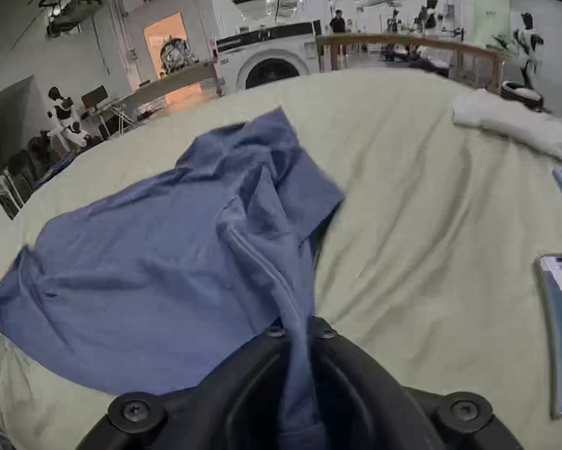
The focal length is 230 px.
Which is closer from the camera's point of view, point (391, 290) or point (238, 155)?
point (391, 290)

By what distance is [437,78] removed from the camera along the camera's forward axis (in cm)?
60.7

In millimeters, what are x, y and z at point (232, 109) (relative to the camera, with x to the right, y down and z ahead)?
(-145, -330, 593)

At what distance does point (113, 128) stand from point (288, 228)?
19.474ft

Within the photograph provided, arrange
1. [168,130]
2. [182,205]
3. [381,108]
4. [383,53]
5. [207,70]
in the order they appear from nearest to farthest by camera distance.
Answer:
[182,205] < [381,108] < [168,130] < [207,70] < [383,53]

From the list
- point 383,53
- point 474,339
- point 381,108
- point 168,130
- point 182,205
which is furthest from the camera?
point 383,53

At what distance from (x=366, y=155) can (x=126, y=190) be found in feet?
1.328

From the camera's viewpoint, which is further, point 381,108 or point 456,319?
point 381,108

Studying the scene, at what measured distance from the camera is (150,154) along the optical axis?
48.4cm

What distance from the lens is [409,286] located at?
0.502 feet

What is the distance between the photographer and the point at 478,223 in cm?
16.9

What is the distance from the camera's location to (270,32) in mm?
1010

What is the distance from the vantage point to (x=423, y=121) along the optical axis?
0.332 m

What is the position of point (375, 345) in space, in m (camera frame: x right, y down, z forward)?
(0.062, 0.083, 0.132)

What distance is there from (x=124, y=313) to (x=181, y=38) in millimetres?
1823

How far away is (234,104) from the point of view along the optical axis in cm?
64.1

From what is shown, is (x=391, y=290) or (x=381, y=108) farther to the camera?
(x=381, y=108)

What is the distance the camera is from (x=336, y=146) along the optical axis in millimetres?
314

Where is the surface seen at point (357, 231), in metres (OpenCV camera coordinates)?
(0.070, 0.006, 0.201)

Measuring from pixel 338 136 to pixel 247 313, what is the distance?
0.979ft

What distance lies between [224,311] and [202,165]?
9.64 inches

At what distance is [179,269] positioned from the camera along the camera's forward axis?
0.632ft

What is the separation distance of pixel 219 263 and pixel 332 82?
69.8cm
